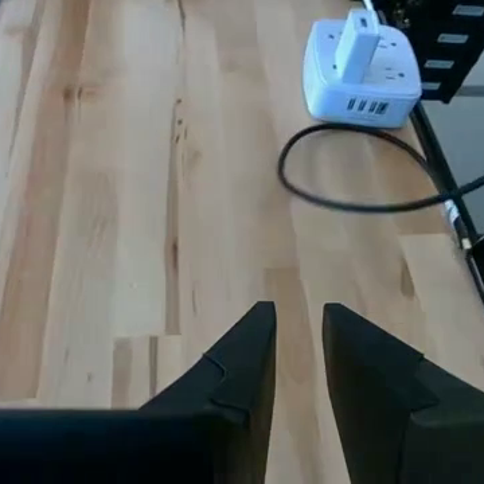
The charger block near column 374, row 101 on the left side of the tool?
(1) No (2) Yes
(1)
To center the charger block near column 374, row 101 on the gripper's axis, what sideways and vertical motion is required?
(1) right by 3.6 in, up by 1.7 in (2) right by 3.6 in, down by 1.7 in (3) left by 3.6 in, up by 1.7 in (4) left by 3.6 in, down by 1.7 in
(1)
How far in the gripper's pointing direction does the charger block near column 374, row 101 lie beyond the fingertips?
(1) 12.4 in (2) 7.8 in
(1)
